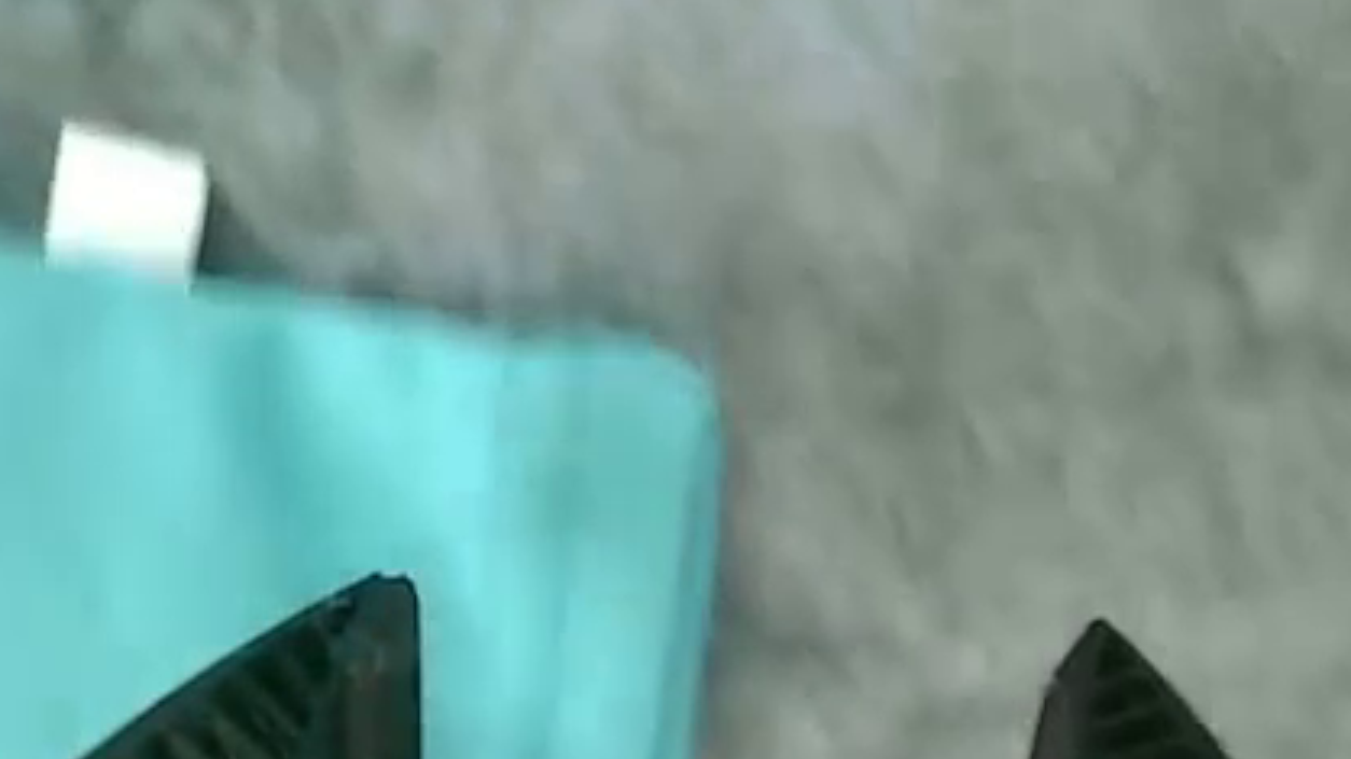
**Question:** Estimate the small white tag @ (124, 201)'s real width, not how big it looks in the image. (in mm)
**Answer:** roughly 15 mm

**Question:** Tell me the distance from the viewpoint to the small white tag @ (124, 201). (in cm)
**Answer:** roughly 13.6 cm

